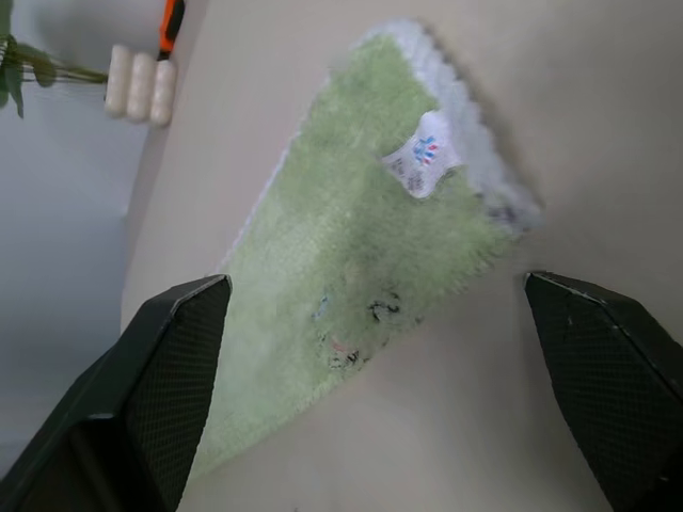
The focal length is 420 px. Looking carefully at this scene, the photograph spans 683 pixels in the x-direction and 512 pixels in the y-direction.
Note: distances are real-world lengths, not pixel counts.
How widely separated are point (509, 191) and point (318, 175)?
9.5 centimetres

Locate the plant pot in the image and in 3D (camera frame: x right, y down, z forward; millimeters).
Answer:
(139,84), at (-263, -223, 545)

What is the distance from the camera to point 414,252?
0.13m

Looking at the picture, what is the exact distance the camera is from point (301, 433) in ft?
0.61

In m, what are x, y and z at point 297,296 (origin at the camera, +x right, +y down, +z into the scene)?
(-0.019, 0.018, 0.188)

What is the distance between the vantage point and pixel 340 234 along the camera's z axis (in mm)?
160

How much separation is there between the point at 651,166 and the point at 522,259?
31 millimetres

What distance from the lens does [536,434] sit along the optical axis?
0.309ft

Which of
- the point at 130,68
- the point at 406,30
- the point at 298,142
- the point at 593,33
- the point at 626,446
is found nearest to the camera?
the point at 626,446

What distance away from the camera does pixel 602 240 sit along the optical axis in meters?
0.09

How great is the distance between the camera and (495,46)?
0.11 meters

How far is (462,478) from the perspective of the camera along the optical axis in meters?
0.11

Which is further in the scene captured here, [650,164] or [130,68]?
[130,68]

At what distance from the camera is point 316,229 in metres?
0.18

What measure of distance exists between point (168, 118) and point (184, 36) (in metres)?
0.11

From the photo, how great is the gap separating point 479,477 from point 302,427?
9.6cm

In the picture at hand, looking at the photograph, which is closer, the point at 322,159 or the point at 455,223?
the point at 455,223

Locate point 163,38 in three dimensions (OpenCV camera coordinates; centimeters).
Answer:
(-25.5, -31.2, 60.2)
